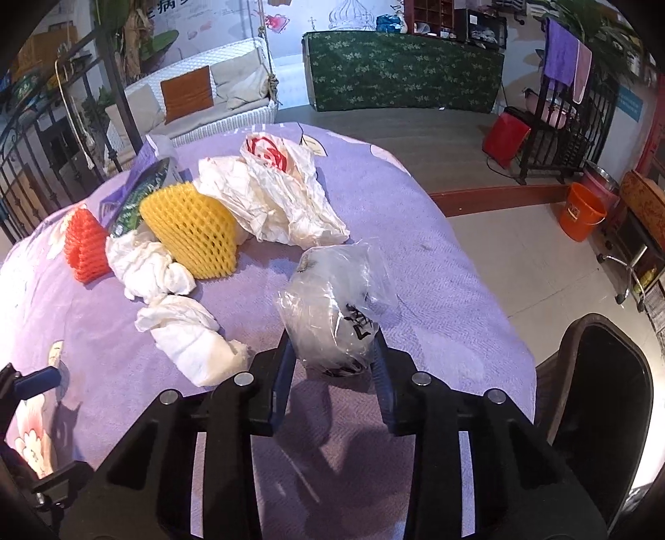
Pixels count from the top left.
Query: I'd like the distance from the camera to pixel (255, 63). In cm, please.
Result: 116.0
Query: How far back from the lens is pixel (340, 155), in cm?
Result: 28.8
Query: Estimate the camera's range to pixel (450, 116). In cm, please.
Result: 181.0
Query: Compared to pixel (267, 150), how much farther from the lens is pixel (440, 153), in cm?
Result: 111.8
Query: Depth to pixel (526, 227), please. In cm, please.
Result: 110.3
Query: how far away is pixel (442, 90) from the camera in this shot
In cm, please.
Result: 180.6
